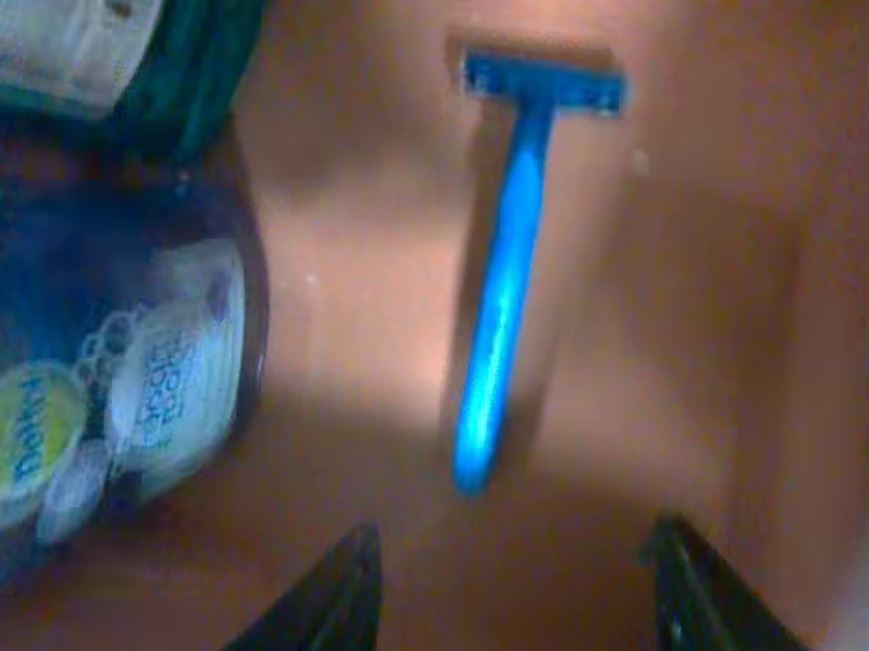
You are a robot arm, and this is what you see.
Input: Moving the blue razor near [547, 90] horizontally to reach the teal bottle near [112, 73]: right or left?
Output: Left.
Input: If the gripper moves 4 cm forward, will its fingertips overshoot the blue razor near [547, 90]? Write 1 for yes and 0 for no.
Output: 0
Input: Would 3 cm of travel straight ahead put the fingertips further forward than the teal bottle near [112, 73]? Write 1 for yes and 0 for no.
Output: 0
